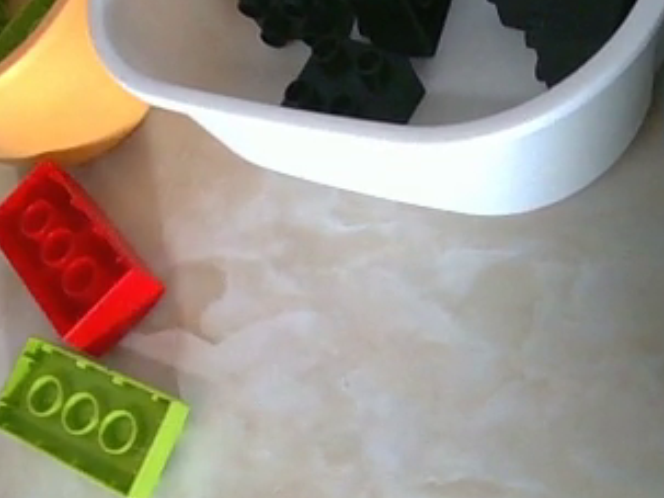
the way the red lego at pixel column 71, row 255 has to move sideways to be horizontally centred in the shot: right.
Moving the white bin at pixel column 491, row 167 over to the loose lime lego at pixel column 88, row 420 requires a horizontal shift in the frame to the left.
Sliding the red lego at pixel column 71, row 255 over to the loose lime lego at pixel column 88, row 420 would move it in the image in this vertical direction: down.
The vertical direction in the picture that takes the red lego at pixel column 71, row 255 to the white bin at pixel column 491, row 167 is up.
